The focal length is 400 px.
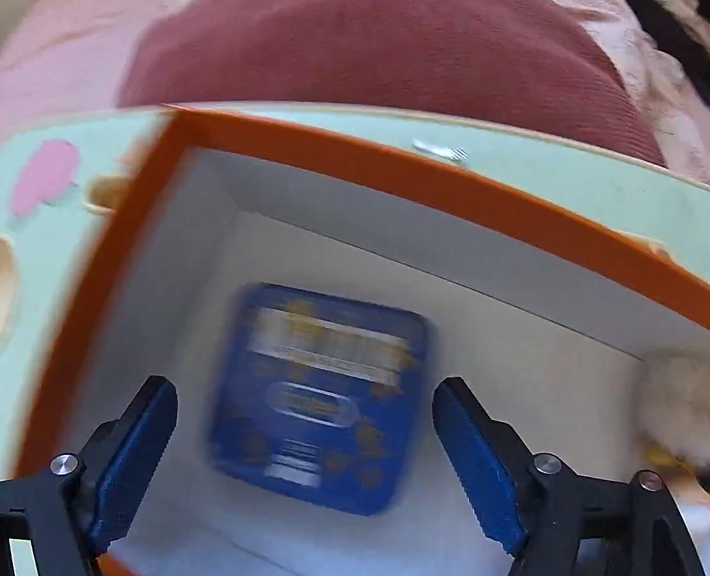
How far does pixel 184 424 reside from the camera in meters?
0.145

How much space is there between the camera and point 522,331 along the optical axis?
0.144 metres

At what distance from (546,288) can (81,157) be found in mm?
236

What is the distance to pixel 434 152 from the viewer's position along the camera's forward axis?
160 millimetres

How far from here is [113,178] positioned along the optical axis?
0.171 m

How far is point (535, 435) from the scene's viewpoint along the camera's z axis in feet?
0.433

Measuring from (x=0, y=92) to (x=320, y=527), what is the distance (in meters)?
0.926

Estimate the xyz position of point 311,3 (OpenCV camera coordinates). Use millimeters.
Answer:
(-21, -173, 199)

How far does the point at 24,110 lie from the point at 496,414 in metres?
0.778

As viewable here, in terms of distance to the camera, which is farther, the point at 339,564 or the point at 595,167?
the point at 595,167

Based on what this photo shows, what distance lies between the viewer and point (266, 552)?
0.127 meters

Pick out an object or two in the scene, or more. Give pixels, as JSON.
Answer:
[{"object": "blue tin", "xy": [317, 395]}, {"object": "orange box", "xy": [499, 208]}]

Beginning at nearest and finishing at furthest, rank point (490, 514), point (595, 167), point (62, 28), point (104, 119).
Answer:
point (490, 514) → point (595, 167) → point (104, 119) → point (62, 28)

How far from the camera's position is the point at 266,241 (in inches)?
6.22

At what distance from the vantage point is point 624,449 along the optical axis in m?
0.125

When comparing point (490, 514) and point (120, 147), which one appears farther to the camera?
point (120, 147)

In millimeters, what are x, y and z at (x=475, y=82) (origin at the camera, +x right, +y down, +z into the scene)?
(66, -106, 185)

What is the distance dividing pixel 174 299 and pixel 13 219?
0.475 ft
